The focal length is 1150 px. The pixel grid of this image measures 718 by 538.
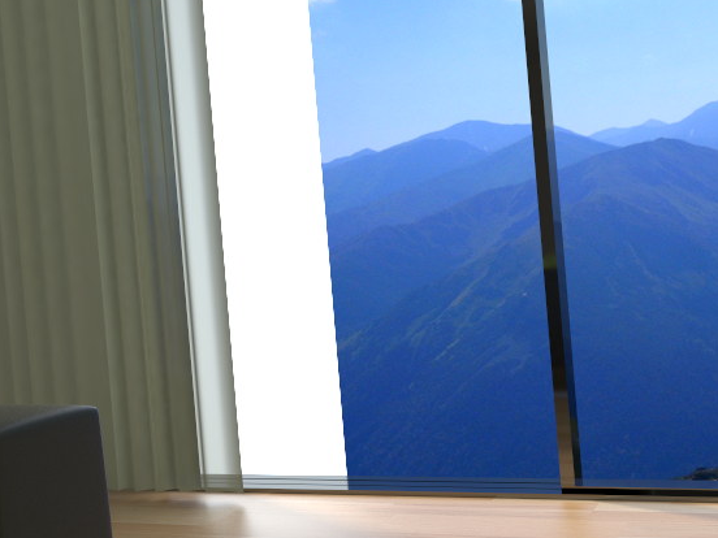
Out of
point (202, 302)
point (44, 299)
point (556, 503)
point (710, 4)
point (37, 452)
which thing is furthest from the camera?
point (710, 4)

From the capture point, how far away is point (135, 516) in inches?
146

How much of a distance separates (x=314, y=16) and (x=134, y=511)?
21.4 feet

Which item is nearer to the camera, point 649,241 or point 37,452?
point 37,452

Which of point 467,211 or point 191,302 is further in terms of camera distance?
point 467,211

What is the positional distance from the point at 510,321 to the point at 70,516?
27.3ft

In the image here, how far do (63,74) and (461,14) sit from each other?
6.17 m

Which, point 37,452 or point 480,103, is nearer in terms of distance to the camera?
point 37,452

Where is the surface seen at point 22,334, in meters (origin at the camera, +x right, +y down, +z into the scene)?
(-1.24, 0.24, 4.17)

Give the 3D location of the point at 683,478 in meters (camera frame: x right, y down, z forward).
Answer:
(2.60, 1.69, 9.47)

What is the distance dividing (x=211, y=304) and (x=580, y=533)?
1.43 metres

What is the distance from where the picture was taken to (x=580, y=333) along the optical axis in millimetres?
9636

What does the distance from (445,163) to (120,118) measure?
6.00 meters

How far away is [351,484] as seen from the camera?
3.91 m

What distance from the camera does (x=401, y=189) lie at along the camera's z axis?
9.74 metres

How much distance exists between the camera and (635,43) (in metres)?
9.43

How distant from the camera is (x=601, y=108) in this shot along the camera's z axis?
31.2ft

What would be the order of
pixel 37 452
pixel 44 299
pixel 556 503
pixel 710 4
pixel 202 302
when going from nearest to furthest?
pixel 37 452 → pixel 556 503 → pixel 202 302 → pixel 44 299 → pixel 710 4

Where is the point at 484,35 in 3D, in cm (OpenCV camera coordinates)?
(104, -195, 969)

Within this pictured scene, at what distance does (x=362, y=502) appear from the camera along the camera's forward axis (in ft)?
12.1

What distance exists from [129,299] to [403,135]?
6.01m

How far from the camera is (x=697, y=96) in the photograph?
9301 mm

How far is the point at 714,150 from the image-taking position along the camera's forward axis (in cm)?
928
